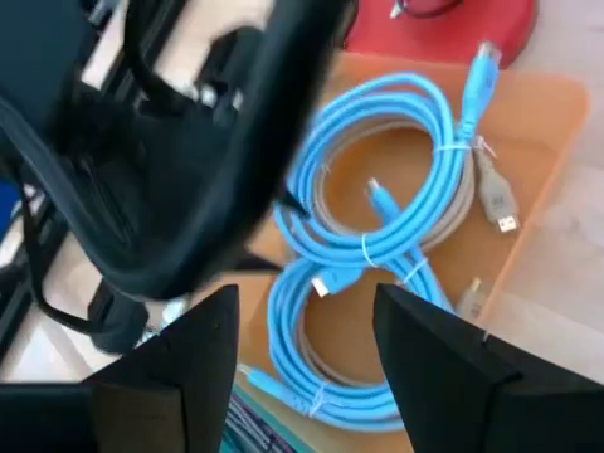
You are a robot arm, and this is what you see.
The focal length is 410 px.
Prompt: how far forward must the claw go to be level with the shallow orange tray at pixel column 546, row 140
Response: 18.9 cm

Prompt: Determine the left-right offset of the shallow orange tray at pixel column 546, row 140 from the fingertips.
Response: 18.4 cm right

